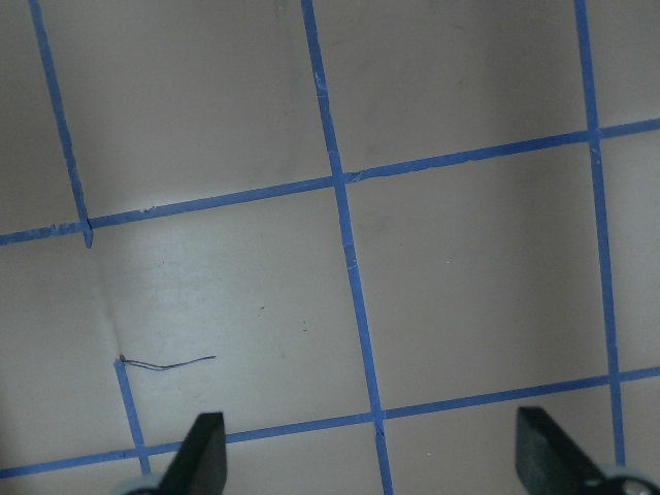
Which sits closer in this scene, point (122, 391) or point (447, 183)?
point (447, 183)

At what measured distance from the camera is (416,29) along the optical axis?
0.43 metres

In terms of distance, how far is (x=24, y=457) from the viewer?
496 mm

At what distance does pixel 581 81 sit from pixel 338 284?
0.958ft

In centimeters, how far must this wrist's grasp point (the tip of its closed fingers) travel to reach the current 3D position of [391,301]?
31.2

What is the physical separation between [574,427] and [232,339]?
36.1 cm

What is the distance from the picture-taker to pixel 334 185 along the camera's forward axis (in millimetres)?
451

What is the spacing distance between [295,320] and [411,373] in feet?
0.42

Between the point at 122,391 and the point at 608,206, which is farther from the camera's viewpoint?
the point at 122,391

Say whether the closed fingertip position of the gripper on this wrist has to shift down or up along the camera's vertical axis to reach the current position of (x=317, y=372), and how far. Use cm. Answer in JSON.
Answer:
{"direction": "down", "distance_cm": 7.0}

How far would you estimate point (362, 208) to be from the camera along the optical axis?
17.90 inches

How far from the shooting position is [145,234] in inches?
18.08

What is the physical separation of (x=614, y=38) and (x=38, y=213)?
56.1 cm

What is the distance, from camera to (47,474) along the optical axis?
1.638ft

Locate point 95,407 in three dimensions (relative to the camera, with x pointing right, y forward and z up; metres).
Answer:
(-0.247, 0.487, -0.168)

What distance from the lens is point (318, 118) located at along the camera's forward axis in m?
0.44

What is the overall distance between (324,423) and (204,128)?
0.32 metres

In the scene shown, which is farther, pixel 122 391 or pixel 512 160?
pixel 122 391

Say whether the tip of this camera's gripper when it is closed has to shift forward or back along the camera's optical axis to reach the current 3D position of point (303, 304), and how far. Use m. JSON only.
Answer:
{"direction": "forward", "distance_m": 0.310}

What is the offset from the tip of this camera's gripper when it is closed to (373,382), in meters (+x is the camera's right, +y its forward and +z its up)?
(0.027, 0.322, -0.079)

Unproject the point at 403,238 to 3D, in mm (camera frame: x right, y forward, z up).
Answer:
(65, 459, 5)

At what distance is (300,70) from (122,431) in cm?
40.4

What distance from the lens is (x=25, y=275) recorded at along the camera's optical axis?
466 mm

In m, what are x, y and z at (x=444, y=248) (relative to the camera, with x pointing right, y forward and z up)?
(0.105, 0.460, -0.004)

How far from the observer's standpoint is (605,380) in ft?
1.57
